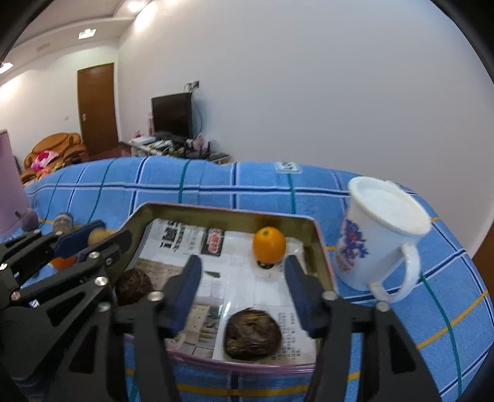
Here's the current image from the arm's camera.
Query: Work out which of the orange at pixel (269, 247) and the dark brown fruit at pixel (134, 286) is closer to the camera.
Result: The dark brown fruit.
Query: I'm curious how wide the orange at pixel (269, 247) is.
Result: 3.2 centimeters.
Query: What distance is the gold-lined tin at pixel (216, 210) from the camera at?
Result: 20.5 centimeters.
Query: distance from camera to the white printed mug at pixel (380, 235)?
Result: 12.2 centimeters.
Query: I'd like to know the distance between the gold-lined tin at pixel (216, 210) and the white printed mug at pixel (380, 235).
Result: 16.3 centimeters.
